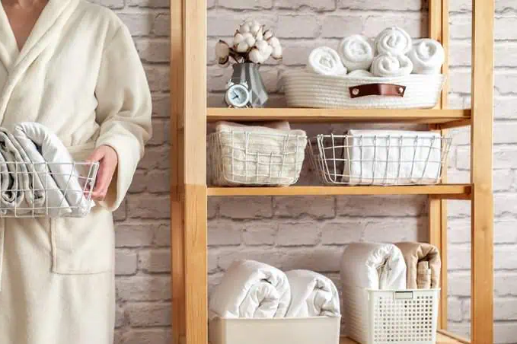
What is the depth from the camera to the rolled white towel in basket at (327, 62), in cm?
198.0
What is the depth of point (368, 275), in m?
1.995
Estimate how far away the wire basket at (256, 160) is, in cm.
193.4
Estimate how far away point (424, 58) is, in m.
1.979
